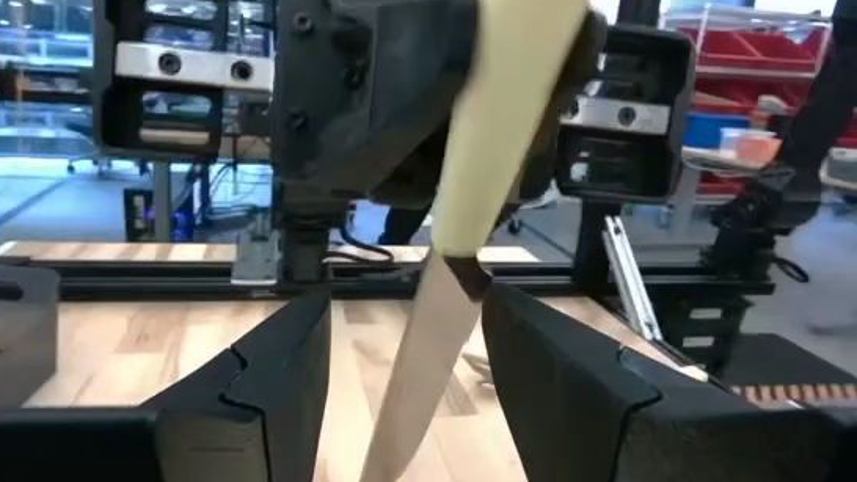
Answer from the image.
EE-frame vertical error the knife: Up: 5.9 centimeters
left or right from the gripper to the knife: Right
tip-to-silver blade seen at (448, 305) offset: Right: 0.7 centimeters, up: 0.4 centimeters, back: 0.6 centimeters
